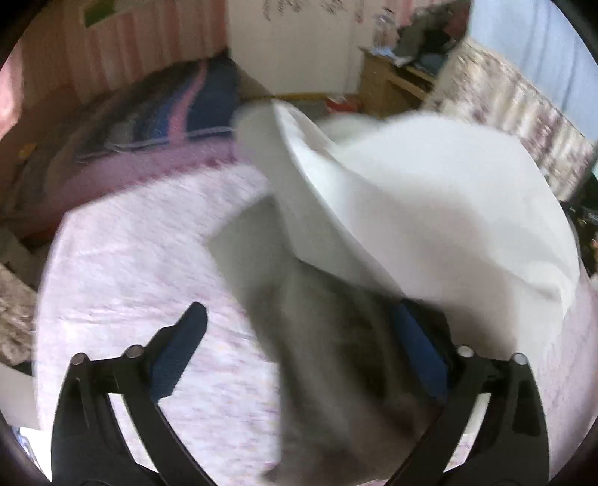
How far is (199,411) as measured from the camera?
0.400 ft

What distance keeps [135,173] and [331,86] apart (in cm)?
206.6

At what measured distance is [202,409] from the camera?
4.86 inches

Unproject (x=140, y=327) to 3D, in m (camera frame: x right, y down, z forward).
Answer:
(-0.137, 0.076, 0.155)

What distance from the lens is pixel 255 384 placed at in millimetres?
141

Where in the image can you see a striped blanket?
(179, 111)

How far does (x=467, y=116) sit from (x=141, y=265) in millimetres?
601

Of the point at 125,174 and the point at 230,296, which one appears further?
the point at 125,174

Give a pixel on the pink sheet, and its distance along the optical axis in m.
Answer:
(131, 268), 0.187 m

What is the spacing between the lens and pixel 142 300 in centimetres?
17.0

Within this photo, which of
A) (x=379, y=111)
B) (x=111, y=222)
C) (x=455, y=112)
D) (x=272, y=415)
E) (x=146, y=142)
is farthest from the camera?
(x=379, y=111)

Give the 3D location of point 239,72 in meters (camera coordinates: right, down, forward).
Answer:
(-0.560, -1.576, 1.713)

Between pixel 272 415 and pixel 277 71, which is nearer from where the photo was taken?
pixel 272 415

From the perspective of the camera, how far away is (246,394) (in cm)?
13.6

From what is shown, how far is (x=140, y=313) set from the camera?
0.162 m

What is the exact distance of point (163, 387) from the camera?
0.058m

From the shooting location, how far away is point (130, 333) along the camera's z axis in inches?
5.91

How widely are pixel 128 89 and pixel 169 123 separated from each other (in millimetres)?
1505

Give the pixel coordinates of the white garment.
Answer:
[411,194]

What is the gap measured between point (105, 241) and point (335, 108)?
1.831 m
